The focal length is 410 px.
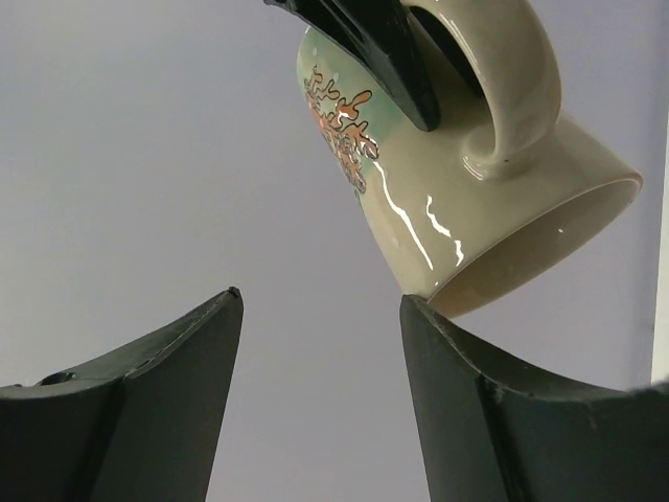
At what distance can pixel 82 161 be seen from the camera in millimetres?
463

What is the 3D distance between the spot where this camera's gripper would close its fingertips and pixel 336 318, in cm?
43.6

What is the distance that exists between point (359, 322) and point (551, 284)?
28.2cm

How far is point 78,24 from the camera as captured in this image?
17.19 inches

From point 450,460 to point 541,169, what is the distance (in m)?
0.088

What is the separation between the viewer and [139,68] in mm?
463

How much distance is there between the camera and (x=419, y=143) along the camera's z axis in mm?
137

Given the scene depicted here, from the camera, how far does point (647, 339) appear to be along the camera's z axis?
22.12 inches

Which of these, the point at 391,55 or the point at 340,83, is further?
the point at 340,83

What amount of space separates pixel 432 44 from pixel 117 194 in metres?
0.447

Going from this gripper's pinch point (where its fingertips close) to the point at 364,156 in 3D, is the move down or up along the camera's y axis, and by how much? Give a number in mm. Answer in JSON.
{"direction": "up", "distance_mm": 54}

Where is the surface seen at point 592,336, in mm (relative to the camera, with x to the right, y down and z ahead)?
(366, 113, 573)

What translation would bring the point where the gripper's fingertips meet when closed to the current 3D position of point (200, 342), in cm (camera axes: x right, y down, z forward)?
(-2.9, 0.5, -4.3)

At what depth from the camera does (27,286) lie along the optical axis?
18.29 inches

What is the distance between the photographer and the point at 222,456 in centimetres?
55.4

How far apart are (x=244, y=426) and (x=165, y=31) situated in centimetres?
50.2

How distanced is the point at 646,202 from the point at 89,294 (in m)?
0.750

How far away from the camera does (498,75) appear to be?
0.324ft

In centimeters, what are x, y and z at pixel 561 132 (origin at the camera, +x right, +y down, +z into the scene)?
(7.3, -3.9, 13.0)

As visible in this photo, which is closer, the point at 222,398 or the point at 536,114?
the point at 536,114

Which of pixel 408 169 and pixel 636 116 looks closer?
pixel 408 169

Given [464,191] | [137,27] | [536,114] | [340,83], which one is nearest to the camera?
[536,114]

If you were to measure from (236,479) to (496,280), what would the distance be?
51.7cm

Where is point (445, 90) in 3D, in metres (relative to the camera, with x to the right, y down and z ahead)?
(0.037, -0.053, 0.132)

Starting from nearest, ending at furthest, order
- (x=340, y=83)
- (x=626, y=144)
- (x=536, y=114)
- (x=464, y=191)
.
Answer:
(x=536, y=114), (x=464, y=191), (x=340, y=83), (x=626, y=144)

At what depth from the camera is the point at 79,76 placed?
1.475 feet

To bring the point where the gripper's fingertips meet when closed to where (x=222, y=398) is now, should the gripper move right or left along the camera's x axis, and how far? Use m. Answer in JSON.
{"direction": "left", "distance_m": 0.029}
